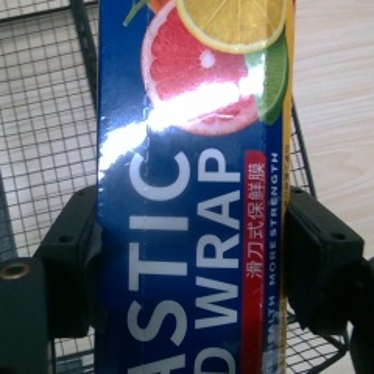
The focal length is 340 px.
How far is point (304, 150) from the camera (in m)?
0.239
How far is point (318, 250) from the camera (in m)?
0.071
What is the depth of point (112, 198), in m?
0.082
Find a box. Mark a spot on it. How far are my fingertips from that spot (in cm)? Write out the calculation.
Where the fingertips would meet: at (183, 209), depth ≈ 11.4 cm
Box: at (190, 193), depth ≈ 8.1 cm
Ahead = object depth - fingertip depth = 8.1 - 11.4 = -3.3 cm
Right of the fingertips ≈ -0.1 cm
Down from the fingertips ≈ -0.6 cm
Total distance = sqrt(ahead^2 + right^2 + down^2) = sqrt((-3.3)^2 + (-0.1)^2 + (-0.6)^2) = 3.4 cm
